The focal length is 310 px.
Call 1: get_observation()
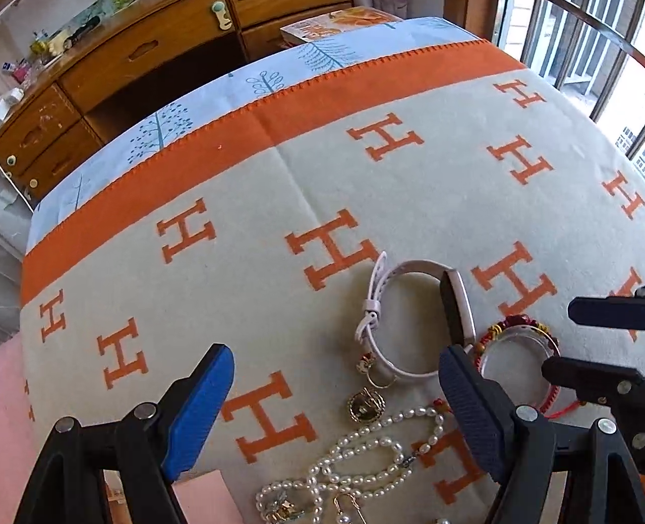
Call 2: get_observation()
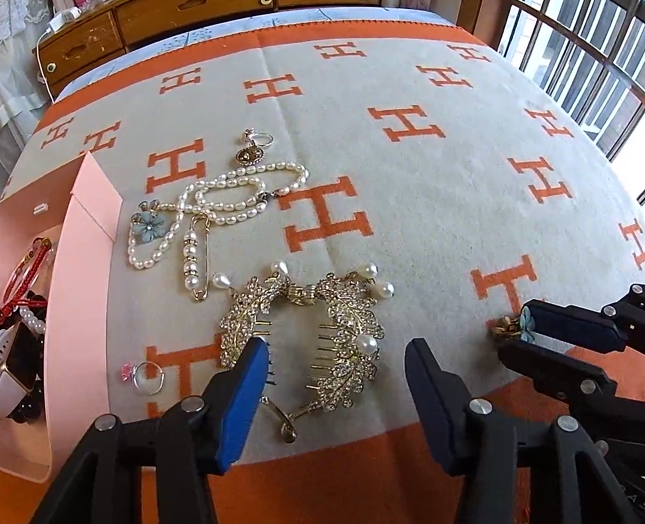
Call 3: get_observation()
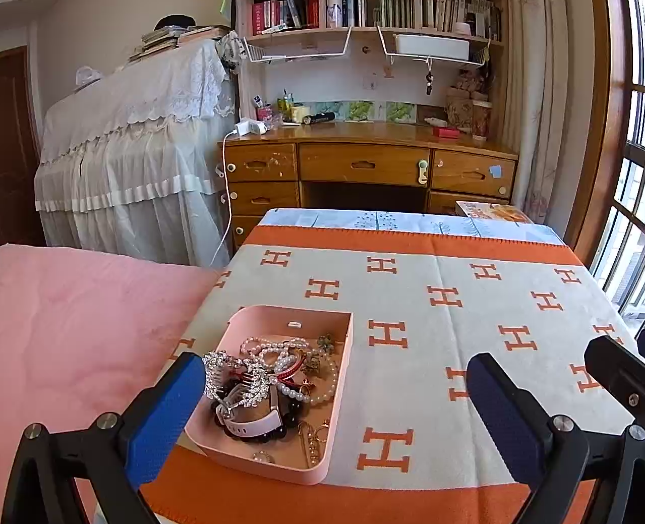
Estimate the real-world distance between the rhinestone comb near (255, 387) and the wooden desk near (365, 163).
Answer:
That's roughly 98.1 cm.
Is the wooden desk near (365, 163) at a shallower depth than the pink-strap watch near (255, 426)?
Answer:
no
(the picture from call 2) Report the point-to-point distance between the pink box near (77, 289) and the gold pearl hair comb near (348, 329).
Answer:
Straight line: 13.5 cm.
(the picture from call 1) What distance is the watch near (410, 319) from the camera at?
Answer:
16.9 cm.
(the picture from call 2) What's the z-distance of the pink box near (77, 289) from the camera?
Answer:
I'd estimate 12.0 cm.
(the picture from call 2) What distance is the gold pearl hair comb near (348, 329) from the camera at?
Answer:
12.8 cm from the camera.
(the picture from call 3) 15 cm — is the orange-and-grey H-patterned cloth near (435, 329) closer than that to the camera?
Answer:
no
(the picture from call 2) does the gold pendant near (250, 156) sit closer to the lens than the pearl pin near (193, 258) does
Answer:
no
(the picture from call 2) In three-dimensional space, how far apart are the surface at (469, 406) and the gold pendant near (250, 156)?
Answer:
About 18.3 cm, straight-line.
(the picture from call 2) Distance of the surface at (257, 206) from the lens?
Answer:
17.0 cm from the camera.
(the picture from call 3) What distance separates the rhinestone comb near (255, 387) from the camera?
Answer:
Its depth is about 26.8 cm.
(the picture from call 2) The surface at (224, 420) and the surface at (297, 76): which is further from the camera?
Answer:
Looks like the surface at (297, 76).
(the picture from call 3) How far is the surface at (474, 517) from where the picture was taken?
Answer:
It's about 16.7 cm away.
